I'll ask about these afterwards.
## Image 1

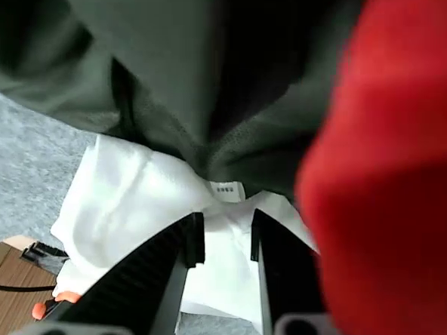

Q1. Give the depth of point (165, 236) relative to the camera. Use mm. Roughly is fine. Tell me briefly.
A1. About 120 mm.

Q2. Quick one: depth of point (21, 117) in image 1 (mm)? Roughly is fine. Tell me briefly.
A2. Maybe 164 mm.

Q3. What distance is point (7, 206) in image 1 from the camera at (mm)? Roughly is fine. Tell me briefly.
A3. Roughly 229 mm from the viewpoint.

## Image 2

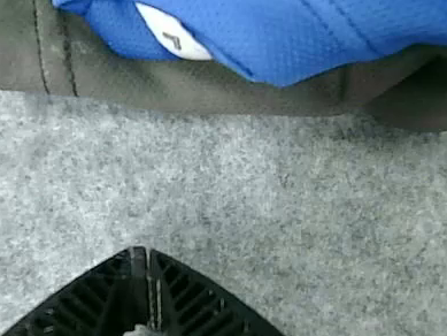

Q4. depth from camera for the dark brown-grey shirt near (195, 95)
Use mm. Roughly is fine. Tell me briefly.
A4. 155 mm, roughly.

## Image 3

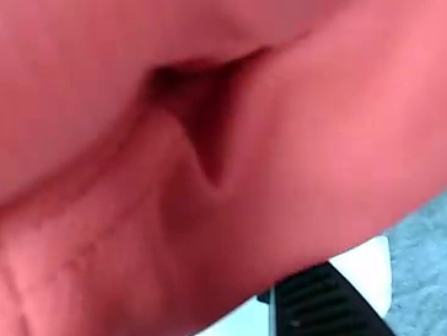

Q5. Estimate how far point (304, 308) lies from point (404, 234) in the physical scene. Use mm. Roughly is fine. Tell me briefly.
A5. Straight line: 56 mm.

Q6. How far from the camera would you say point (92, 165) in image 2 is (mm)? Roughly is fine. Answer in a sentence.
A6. The depth is 158 mm.

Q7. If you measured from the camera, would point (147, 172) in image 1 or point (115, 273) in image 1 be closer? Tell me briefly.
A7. Point (115, 273) in image 1.

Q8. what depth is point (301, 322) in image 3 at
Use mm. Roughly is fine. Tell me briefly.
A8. Somewhere near 100 mm.

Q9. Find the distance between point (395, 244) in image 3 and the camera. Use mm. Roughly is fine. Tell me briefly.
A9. 151 mm, roughly.

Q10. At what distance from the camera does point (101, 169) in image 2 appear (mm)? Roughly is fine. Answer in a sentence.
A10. Its depth is about 158 mm.

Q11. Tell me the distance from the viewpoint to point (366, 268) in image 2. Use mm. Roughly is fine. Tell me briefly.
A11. Looks like 160 mm.

